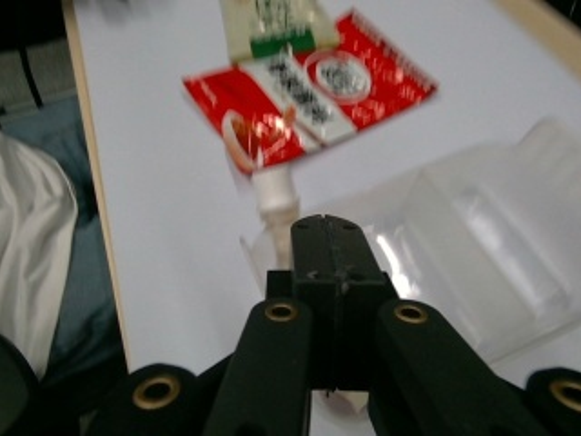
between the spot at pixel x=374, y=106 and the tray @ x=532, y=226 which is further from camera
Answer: The spot at pixel x=374, y=106 sits farther back.
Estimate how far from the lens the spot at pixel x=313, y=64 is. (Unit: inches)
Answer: I'd say 17.7 inches.
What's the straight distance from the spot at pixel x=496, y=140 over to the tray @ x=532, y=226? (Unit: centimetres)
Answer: I'd say 10.1 centimetres.
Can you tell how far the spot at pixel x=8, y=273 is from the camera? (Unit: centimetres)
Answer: Depth: 41.2 centimetres.
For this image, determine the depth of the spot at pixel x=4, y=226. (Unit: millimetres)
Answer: I'd say 432 millimetres.
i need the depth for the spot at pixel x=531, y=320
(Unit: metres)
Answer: The camera is 0.256 metres from the spot at pixel x=531, y=320.
